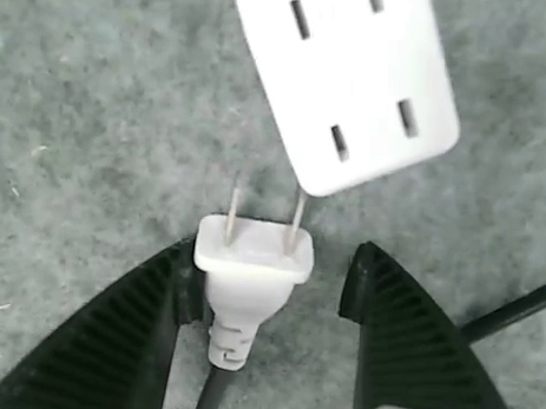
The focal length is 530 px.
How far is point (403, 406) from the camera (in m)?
0.079
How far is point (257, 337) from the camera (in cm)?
13.1
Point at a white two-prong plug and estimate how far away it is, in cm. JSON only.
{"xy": [254, 250], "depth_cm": 11.0}
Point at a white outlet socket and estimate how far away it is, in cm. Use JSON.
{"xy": [337, 35], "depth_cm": 8.6}
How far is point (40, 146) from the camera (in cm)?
10.9
